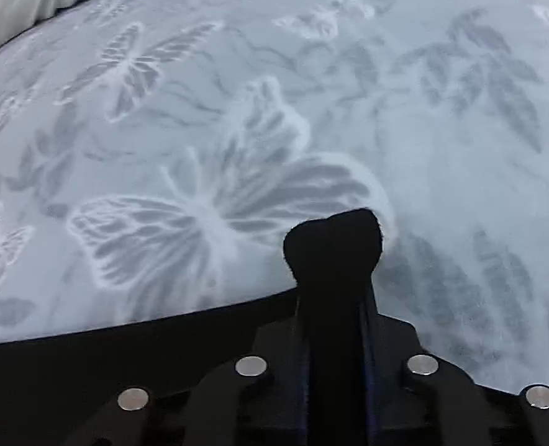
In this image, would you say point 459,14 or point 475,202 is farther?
point 459,14

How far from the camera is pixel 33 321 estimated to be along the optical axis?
0.18 m

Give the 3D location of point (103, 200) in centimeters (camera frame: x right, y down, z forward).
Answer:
(-9.8, -1.1, 20.5)

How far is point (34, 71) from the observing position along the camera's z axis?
358mm

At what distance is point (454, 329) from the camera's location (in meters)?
0.12

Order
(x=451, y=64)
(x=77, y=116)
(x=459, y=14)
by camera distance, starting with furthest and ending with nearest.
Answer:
(x=77, y=116), (x=459, y=14), (x=451, y=64)

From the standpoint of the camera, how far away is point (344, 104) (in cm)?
19.2

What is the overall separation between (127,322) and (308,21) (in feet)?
0.74

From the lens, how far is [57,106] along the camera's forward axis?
286 millimetres

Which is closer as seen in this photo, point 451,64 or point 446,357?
point 446,357

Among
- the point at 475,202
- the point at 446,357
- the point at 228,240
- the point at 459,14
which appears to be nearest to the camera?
the point at 446,357

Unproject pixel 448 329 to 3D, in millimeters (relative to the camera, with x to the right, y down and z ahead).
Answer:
(60, 39, 123)

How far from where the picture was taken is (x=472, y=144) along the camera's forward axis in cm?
15.8

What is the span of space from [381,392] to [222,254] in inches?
4.07

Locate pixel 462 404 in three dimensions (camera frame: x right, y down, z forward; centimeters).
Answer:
(3.5, 3.7, 6.3)

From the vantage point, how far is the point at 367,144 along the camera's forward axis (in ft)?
0.57

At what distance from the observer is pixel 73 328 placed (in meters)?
0.17

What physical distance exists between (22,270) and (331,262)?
19.1 centimetres

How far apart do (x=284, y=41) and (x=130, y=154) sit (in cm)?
12.5

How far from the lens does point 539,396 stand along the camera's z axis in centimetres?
6.2

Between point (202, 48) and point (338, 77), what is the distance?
11.8cm

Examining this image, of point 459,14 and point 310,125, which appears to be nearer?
point 310,125

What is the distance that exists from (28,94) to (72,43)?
0.273ft
